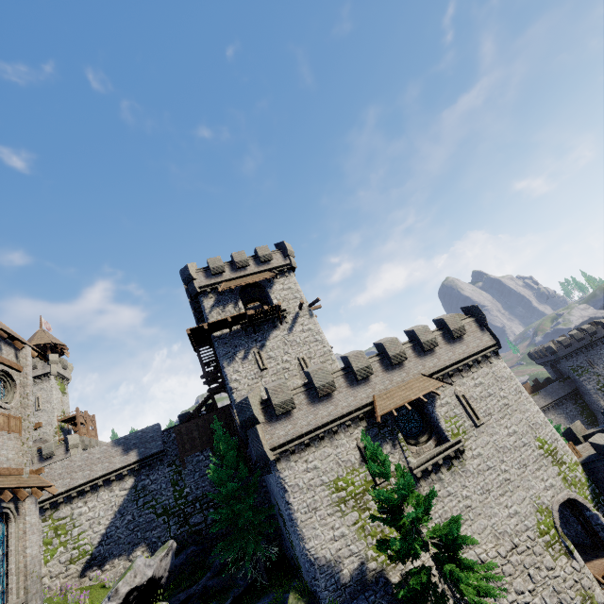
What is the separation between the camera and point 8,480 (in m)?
15.5

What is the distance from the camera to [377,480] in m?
18.3

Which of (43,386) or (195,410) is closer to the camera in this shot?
(195,410)

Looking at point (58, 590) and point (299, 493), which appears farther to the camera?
point (58, 590)

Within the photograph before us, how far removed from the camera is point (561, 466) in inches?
810

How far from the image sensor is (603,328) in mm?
59062

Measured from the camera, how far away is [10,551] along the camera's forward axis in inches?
581

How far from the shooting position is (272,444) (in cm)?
1819

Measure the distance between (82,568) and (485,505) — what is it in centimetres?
3034

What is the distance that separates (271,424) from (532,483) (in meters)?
17.5

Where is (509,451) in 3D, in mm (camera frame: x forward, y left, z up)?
(20547, -14094, -10177)

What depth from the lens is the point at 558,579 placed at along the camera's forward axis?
16.9m

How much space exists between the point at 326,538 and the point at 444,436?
9.93m

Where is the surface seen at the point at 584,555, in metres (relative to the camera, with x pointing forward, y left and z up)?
(19.58, -18.32, -16.43)

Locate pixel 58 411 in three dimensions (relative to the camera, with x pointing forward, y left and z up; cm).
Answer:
(4966, 3996, -1808)

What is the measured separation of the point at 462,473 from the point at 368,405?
717 cm

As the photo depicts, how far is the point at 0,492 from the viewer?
14.8 meters

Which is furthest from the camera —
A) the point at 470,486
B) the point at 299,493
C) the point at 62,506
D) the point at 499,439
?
the point at 62,506

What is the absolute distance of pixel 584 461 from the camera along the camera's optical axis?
21.0 m

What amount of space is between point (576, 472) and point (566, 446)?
158cm

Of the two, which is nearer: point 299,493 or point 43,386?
point 299,493

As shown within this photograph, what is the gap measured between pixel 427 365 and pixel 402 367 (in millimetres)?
1983

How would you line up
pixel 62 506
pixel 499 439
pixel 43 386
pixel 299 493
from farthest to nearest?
pixel 43 386
pixel 62 506
pixel 499 439
pixel 299 493
